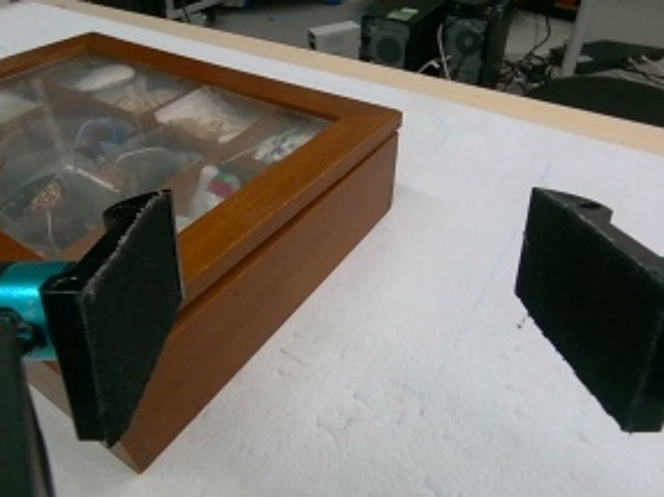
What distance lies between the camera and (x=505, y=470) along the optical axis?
0.610ft

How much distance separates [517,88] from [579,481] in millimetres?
1889

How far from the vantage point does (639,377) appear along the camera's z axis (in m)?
0.08

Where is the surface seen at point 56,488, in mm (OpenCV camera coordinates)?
(-100, 88, 176)

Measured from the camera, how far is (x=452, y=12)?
1.70 meters

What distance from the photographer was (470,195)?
311mm

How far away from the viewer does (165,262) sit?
0.325 ft

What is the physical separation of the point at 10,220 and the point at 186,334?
0.349 ft

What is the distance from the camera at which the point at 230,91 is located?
297 mm

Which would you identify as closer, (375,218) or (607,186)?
(375,218)

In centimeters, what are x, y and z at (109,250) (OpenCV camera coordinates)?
(-3.7, 0.0, 8.1)

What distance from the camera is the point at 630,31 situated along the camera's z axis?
1.49 meters

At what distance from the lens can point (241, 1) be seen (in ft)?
8.89

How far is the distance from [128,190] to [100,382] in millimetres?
174

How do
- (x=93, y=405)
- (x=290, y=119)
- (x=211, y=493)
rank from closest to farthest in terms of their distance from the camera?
(x=93, y=405)
(x=211, y=493)
(x=290, y=119)

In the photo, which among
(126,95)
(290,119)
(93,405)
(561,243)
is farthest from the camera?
(126,95)

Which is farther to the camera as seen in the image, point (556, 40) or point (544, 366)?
point (556, 40)

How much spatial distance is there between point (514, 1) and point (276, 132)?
1.89 meters

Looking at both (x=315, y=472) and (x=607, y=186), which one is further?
(x=607, y=186)

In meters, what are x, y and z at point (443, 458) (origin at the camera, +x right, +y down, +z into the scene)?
(0.041, 0.079, 0.190)

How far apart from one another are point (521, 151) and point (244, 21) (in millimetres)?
2551

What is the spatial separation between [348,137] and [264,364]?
0.376 ft

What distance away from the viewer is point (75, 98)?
29.8 centimetres
